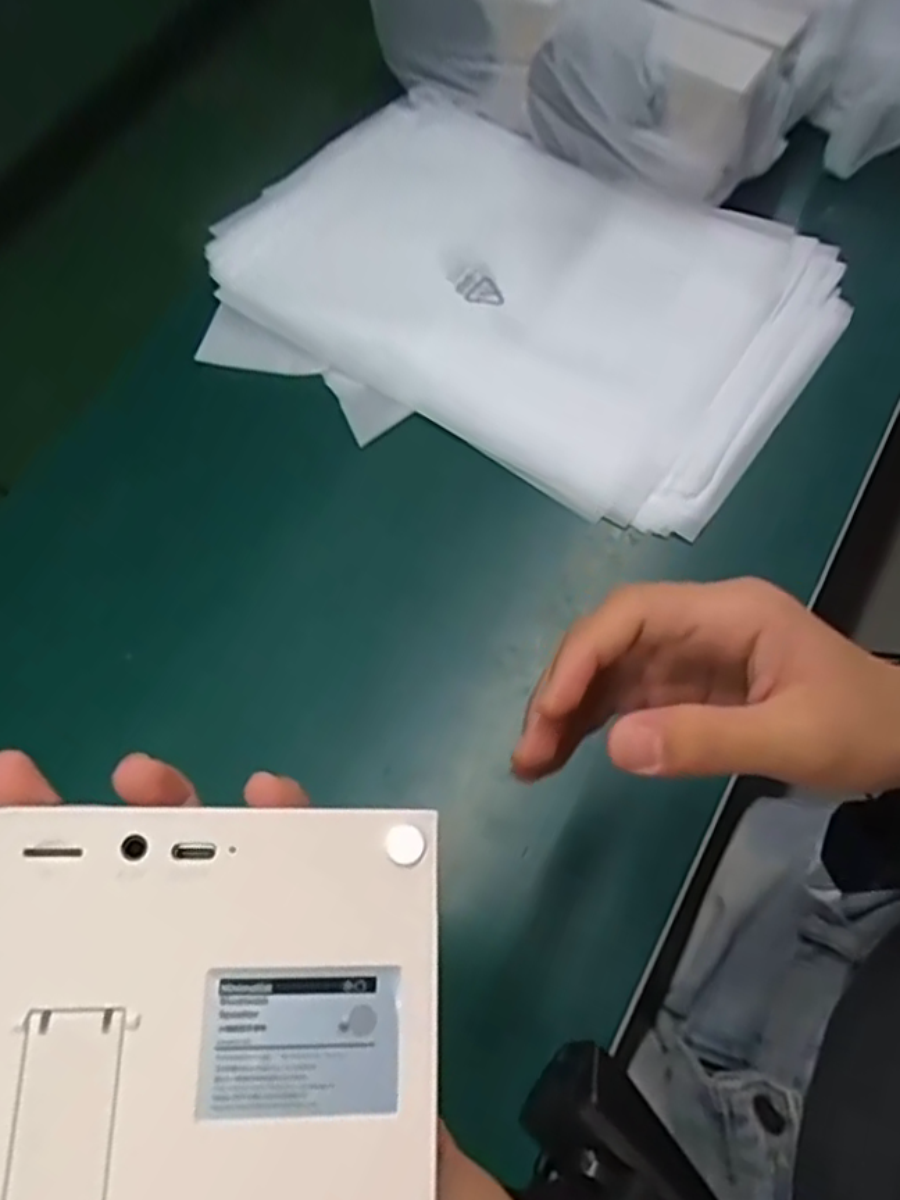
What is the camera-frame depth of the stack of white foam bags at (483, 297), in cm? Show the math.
Edges: (234, 214), (790, 410)
Physical size across the line of sight: about 37.9 cm
Size in the image = sqrt((790 - 234)^2 + (410 - 214)^2) = 590 px
Focal length: about 800 px
Distance from the camera = focal length * physical size / size in the image = 800 * 37.9 / 590 = 51.4 cm
